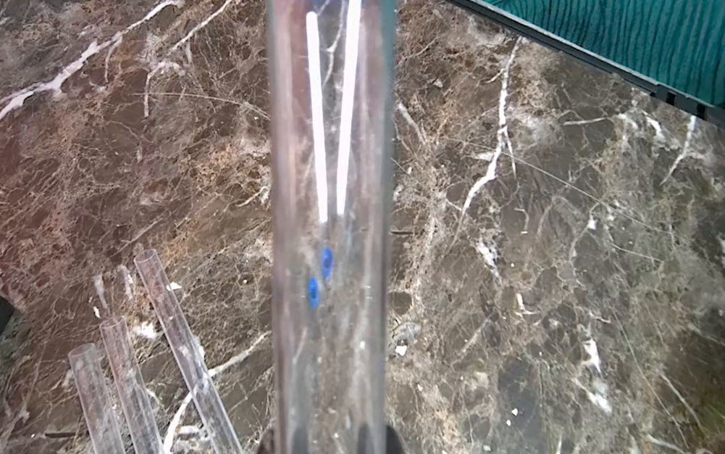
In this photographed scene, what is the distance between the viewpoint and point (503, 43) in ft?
1.564

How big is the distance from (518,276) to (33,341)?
33.3 cm

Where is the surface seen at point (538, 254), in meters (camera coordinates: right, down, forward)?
(0.132, 0.017, 0.391)

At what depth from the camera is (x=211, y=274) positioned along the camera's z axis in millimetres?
336

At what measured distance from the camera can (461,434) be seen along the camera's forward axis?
0.328 meters

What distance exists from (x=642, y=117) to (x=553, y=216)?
0.150 m

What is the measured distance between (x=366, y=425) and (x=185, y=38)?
1.377 feet

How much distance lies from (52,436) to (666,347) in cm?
40.8

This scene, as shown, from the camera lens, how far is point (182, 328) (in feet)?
1.028

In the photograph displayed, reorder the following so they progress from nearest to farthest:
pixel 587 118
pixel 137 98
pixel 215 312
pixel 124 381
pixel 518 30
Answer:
pixel 124 381, pixel 215 312, pixel 137 98, pixel 587 118, pixel 518 30

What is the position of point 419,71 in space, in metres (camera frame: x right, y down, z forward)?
(0.051, -0.135, 0.445)

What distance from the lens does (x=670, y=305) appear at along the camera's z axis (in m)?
0.394

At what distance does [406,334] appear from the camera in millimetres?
346

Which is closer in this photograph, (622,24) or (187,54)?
(187,54)

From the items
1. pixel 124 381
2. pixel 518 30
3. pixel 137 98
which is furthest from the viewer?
pixel 518 30

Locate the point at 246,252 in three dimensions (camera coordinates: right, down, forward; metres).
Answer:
(-0.085, 0.016, 0.347)

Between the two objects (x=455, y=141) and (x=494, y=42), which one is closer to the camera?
(x=455, y=141)

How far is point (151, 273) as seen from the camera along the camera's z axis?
0.325m

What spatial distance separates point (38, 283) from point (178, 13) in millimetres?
251

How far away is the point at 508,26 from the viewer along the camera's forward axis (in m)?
0.516

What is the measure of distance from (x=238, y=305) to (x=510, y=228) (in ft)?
0.705

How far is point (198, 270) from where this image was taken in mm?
335

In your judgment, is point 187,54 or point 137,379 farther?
point 187,54
